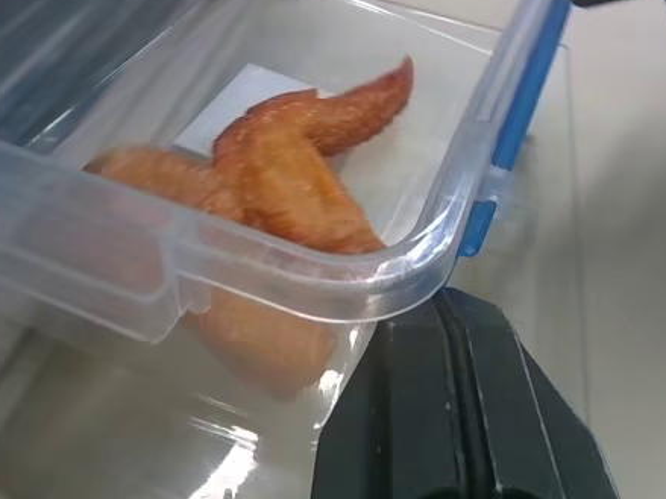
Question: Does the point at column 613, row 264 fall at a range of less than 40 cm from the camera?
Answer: Yes

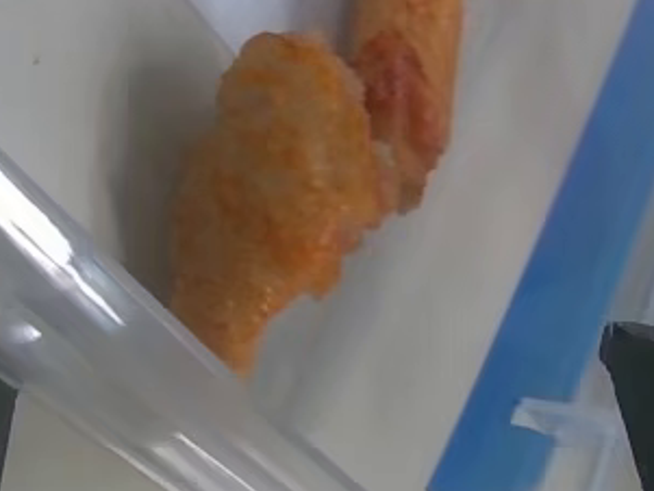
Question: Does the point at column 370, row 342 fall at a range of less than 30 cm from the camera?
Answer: Yes

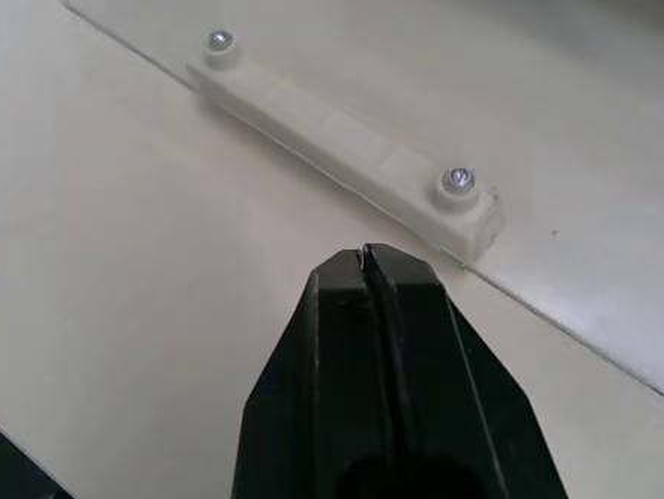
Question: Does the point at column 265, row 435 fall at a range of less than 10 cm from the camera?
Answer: Yes

